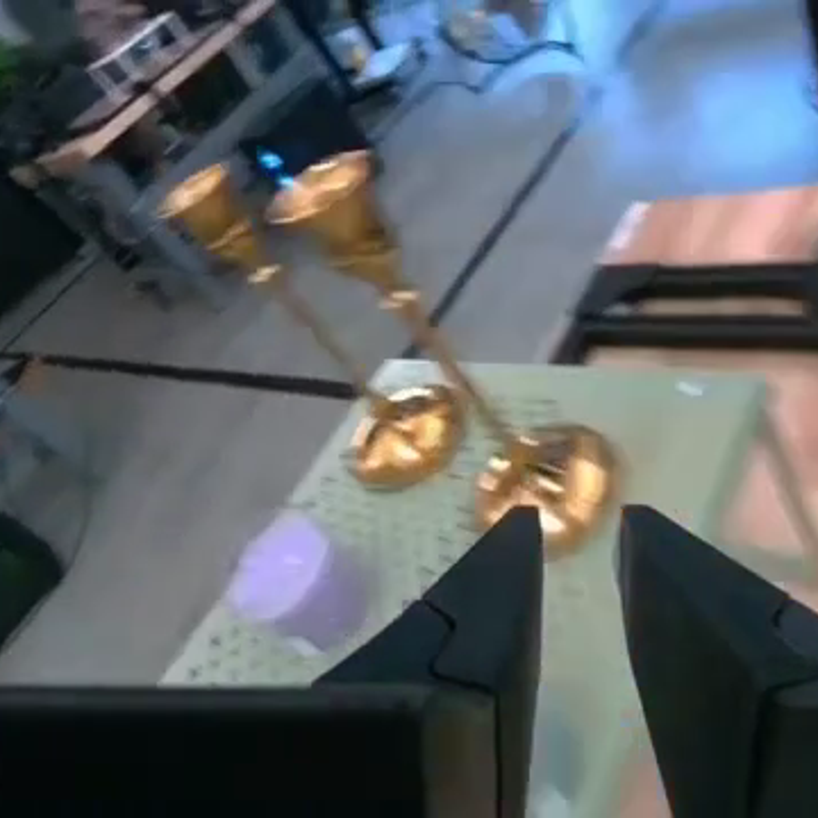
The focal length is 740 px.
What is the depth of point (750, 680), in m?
0.061
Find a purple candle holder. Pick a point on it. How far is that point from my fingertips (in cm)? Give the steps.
Where the fingertips would meet: at (584, 545), depth ≈ 11.0 cm
Purple candle holder: at (296, 587), depth ≈ 30.3 cm
Ahead = object depth - fingertip depth = 30.3 - 11.0 = 19.3 cm
Right of the fingertips ≈ -10.1 cm
Down from the fingertips ≈ 5.1 cm
Total distance = sqrt(ahead^2 + right^2 + down^2) = sqrt(19.3^2 + (-10.1)^2 + 5.1^2) = 22.4 cm
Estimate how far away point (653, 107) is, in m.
2.996
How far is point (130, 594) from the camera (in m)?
2.343
